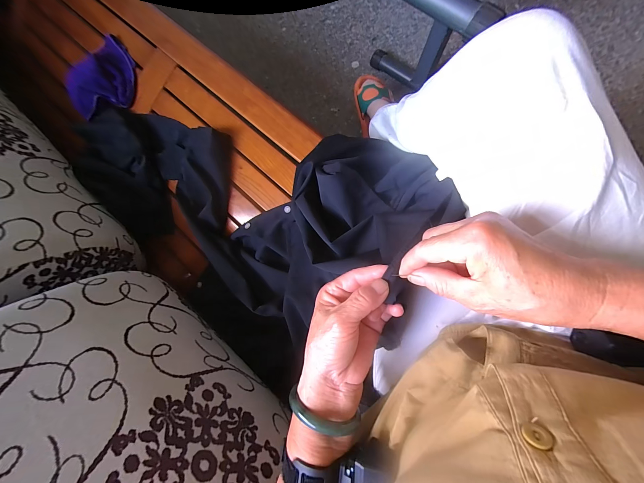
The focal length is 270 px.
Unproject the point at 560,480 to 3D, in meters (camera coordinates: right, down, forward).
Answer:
(0.102, 0.102, 0.116)

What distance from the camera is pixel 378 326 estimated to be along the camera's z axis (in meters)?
0.27

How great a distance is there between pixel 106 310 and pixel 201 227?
18.6 cm

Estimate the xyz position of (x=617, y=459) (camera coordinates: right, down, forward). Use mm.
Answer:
(127, 94, 117)

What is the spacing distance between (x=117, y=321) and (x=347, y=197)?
33.8 centimetres

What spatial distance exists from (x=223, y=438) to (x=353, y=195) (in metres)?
0.34

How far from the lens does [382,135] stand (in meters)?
0.50

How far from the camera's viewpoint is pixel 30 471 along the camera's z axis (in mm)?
249

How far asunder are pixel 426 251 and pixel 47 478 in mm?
394

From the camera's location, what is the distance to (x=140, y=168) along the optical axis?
0.54 metres

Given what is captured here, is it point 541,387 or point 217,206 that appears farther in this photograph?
point 217,206

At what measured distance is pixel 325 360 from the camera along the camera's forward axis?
23.1cm

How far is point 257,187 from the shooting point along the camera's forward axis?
1.625 ft

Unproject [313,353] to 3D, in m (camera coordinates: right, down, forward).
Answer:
(-0.008, 0.098, 0.237)

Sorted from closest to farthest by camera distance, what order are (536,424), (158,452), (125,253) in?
1. (536,424)
2. (158,452)
3. (125,253)

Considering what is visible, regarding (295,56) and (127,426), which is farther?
(295,56)

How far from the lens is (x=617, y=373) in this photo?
19.3 cm

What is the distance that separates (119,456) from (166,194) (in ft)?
1.46

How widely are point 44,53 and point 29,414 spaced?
33.19 inches

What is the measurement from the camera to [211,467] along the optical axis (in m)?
0.30

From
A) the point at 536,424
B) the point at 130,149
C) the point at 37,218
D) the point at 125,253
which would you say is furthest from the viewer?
the point at 130,149

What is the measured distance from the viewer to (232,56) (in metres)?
0.94

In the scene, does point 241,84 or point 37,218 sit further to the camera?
point 241,84
